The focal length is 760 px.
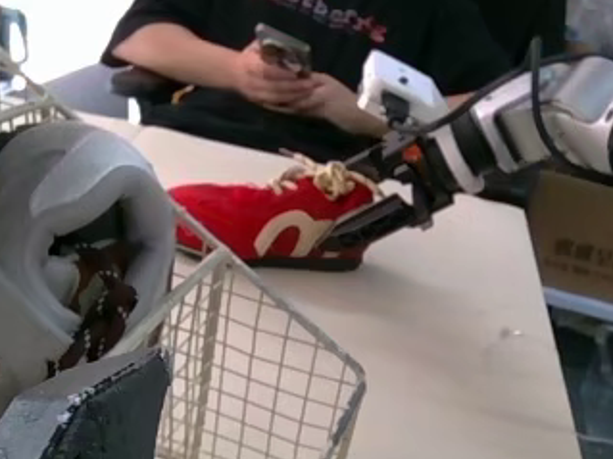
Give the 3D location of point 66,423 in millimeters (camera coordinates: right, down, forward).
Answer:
(-23, 18, 72)

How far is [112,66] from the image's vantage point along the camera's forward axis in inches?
46.22

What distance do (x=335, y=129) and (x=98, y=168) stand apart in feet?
3.040

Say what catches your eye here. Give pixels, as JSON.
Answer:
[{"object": "phone", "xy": [283, 50]}]

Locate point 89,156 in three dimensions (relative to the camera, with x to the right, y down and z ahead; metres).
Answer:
(-0.063, -0.021, 0.230)

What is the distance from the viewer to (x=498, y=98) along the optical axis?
1.644ft

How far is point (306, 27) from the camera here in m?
1.242

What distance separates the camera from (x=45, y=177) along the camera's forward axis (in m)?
0.228

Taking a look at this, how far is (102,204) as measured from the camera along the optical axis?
225 millimetres

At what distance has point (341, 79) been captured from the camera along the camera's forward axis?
1.238 metres

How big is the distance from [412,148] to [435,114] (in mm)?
29

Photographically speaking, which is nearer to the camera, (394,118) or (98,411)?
(98,411)

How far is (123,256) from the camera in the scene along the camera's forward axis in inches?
9.64

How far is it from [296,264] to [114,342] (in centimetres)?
35.2

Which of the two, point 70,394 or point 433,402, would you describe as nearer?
point 70,394

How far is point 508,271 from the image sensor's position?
0.645 meters

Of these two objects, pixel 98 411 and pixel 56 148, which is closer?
pixel 98 411

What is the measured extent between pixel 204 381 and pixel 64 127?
143 mm
